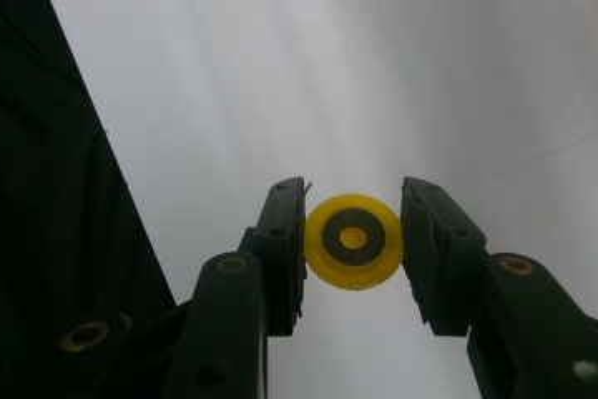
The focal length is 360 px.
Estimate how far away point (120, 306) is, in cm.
29.9
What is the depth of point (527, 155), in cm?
21.0
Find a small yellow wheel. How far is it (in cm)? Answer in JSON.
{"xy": [352, 245], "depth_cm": 9.0}
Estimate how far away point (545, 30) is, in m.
0.206
